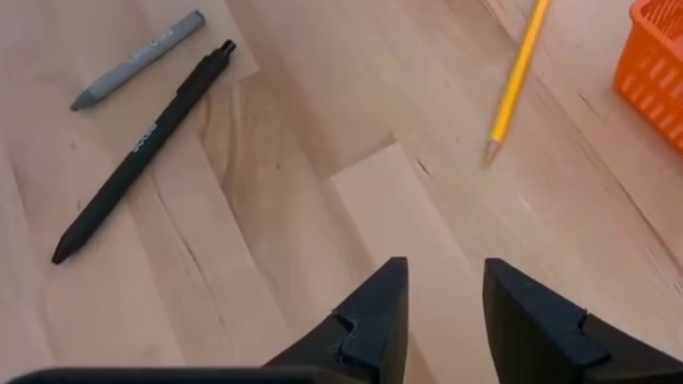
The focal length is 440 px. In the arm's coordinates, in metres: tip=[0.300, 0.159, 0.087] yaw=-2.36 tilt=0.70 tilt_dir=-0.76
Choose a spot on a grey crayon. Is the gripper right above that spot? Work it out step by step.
Grey crayon: pixel (111, 80)
Where the gripper would land: (436, 315)
Error right in the image: about -0.179 m
Error up in the image: about 0.124 m
Image right, in the arm's axes = (cos(yaw), sin(yaw)) = (cos(-2.36), sin(-2.36)) = (-0.710, -0.704)
Image up, in the arm's axes = (-sin(yaw), cos(yaw)) = (0.704, -0.710)
Move = error right * image right + error up * image up = -0.179 * (-0.710, -0.704) + 0.124 * (0.704, -0.710) = (0.214, 0.038) m
Goal = tip + move = (0.300, 0.159) + (0.214, 0.038) = (0.514, 0.197) m
Distance to move = sqrt(0.214^2 + 0.038^2) = 0.217 m
Lined up (within 0.02 m)? 0.217 >= 0.02, so no
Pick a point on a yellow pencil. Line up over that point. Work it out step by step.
Yellow pencil: pixel (525, 54)
Where the gripper would land: (436, 315)
Error right in the image: about 0.052 m
Error up in the image: about 0.144 m
Image right, in the arm's axes = (cos(yaw), sin(yaw)) = (cos(-2.36), sin(-2.36)) = (-0.710, -0.704)
Image up, in the arm's axes = (-sin(yaw), cos(yaw)) = (0.704, -0.710)
Move = error right * image right + error up * image up = 0.052 * (-0.710, -0.704) + 0.144 * (0.704, -0.710) = (0.064, -0.139) m
Goal = tip + move = (0.300, 0.159) + (0.064, -0.139) = (0.364, 0.020) m
Distance to move = sqrt(0.064^2 + (-0.139)^2) = 0.153 m
Lined up to begin with (within 0.02 m)? 0.153 >= 0.02, so no
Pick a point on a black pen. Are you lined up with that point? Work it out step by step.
Black pen: pixel (205, 73)
Where the gripper would land: (436, 315)
Error right in the image: about -0.126 m
Error up in the image: about 0.128 m
Image right, in the arm's axes = (cos(yaw), sin(yaw)) = (cos(-2.36), sin(-2.36)) = (-0.710, -0.704)
Image up, in the arm's axes = (-sin(yaw), cos(yaw)) = (0.704, -0.710)
Move = error right * image right + error up * image up = -0.126 * (-0.710, -0.704) + 0.128 * (0.704, -0.710) = (0.180, -0.002) m
Goal = tip + move = (0.300, 0.159) + (0.180, -0.002) = (0.480, 0.157) m
Distance to move = sqrt(0.180^2 + (-0.002)^2) = 0.180 m
Lined up (within 0.02 m)? 0.180 >= 0.02, so no
